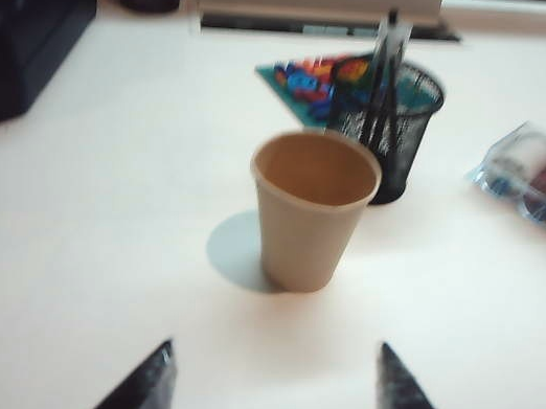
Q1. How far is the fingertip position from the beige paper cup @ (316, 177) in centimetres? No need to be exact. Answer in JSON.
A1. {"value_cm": 23}

